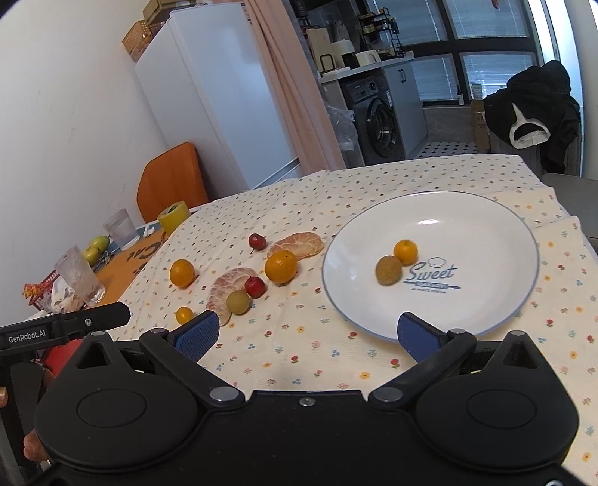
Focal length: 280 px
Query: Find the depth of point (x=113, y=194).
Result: 112.4 centimeters
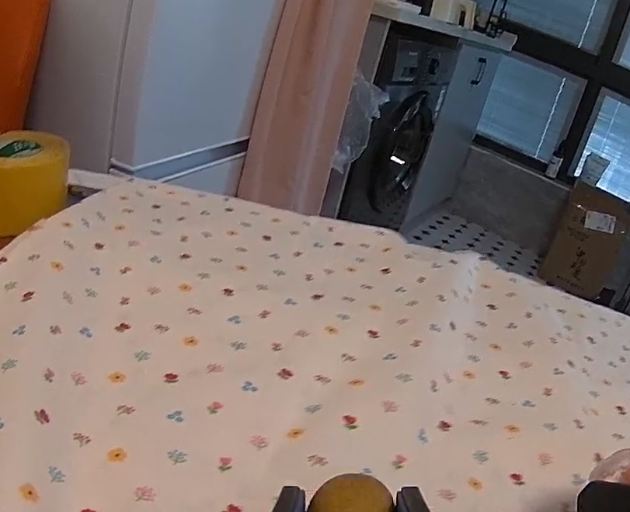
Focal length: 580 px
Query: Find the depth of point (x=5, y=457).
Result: 17.7 centimeters
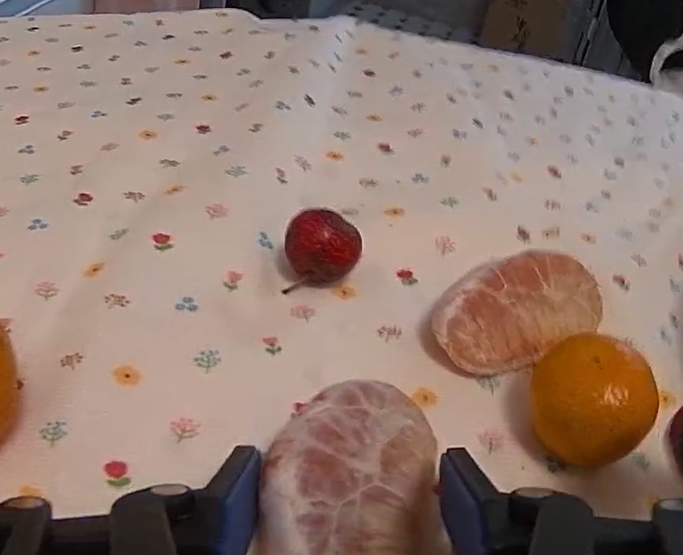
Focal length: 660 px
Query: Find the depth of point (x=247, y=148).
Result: 26.6 centimeters
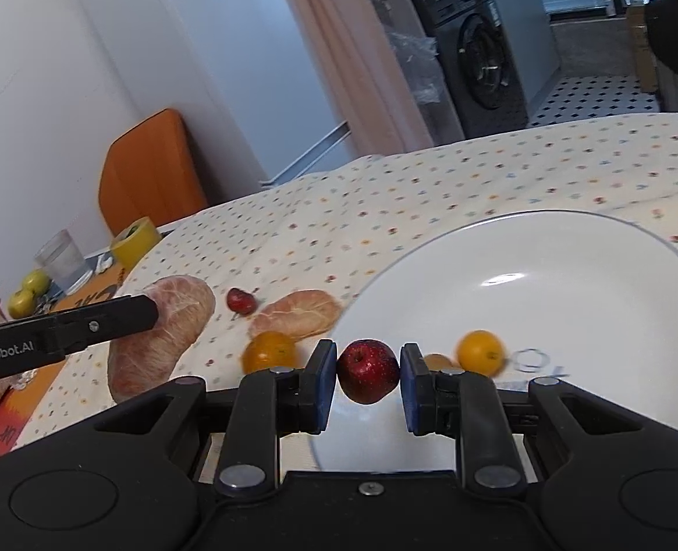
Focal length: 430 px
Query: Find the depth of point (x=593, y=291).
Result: 21.1 centimeters
